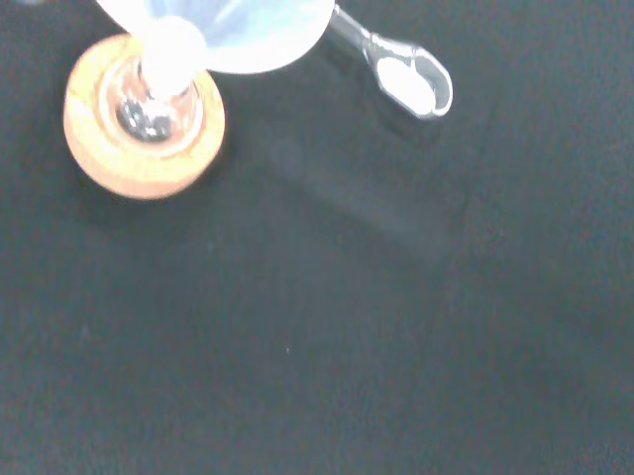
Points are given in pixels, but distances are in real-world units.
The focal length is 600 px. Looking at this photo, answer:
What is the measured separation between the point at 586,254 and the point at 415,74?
19.6 centimetres

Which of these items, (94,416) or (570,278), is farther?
(570,278)

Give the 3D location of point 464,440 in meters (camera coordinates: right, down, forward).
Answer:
(0.093, 0.130, 0.391)

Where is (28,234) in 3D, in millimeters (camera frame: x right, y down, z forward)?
(-145, -2, 304)

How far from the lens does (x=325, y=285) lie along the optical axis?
37.0cm

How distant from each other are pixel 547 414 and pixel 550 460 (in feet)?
0.101

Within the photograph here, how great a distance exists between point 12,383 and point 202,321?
95mm

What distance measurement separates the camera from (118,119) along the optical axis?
30.1 cm

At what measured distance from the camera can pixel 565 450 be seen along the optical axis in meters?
0.425

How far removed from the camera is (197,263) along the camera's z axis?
33.8 centimetres

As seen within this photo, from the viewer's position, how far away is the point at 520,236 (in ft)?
1.460

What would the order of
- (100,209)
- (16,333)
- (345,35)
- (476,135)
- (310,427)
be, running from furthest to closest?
(476,135) > (345,35) > (310,427) > (100,209) > (16,333)

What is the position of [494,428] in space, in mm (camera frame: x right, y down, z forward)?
(116, 126, 403)

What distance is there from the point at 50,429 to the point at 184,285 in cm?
9.5

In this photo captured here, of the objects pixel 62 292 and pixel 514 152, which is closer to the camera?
pixel 62 292

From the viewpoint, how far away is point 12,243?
30.0 centimetres

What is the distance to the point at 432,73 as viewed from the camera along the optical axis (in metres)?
0.417

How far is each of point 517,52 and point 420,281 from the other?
0.209m

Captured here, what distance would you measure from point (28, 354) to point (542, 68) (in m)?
0.417

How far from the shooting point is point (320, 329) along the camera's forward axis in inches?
14.29

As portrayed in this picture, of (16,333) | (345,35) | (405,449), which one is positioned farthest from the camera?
(345,35)

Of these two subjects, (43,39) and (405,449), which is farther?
(405,449)

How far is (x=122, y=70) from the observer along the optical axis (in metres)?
0.305
